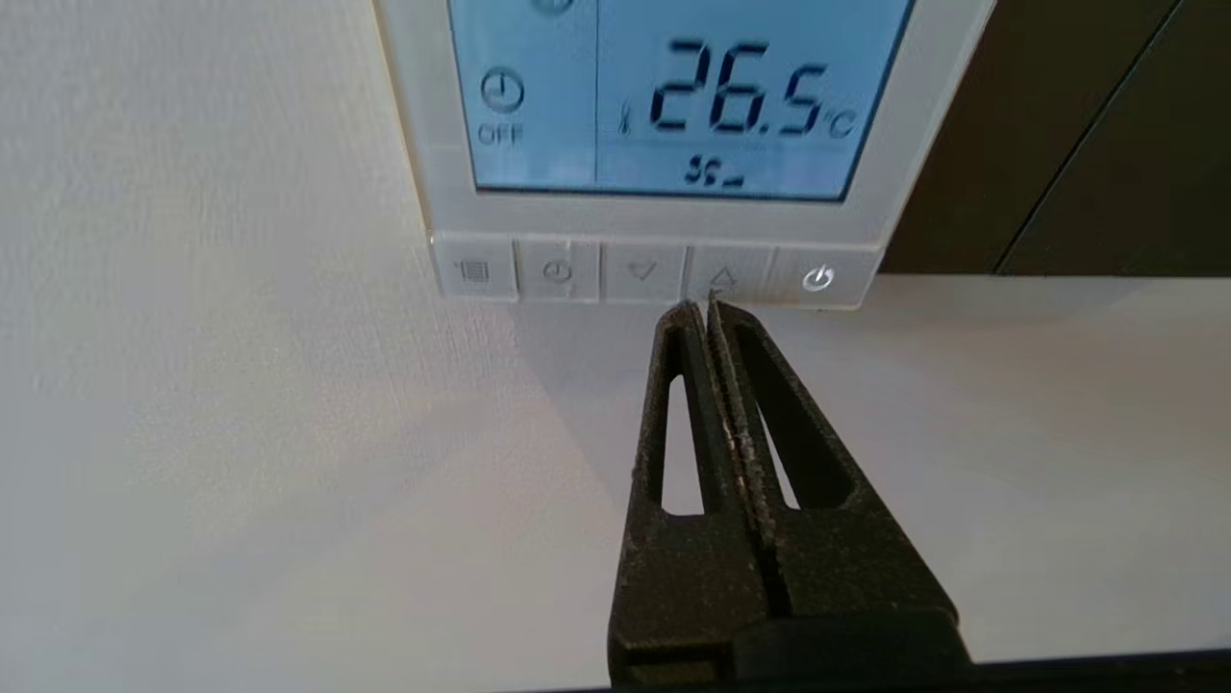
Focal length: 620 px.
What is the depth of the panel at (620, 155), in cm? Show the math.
Actual size ≈ 8.4 cm
Endpoints: (409, 155), (927, 155)
Size in the image = 927 - 409 = 518 px
Distance from the camera = focal length · actual size / size in the image = 620 · 8.4 / 518 = 10.1 cm
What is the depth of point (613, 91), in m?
0.092
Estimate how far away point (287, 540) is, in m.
0.223
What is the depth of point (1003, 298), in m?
0.150
